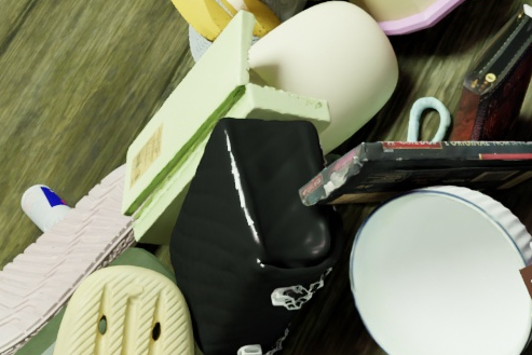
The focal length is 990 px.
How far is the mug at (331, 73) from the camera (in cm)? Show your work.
Edge pixels: (286, 20), (376, 114)
Physical span ≈ 9.9 cm
Span in the image = √((376 - 286)² + (114 - 20)²) = 130 px
Depth = focal length × physical span / span in the image = 990 × 9.9 / 130 = 75.4 cm
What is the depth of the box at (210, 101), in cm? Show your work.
Edge pixels: (138, 242), (311, 97)
Physical span ≈ 16.3 cm
Span in the image = √((311 - 138)² + (242 - 97)²) = 226 px
Depth = focal length × physical span / span in the image = 990 × 16.3 / 226 = 71.4 cm
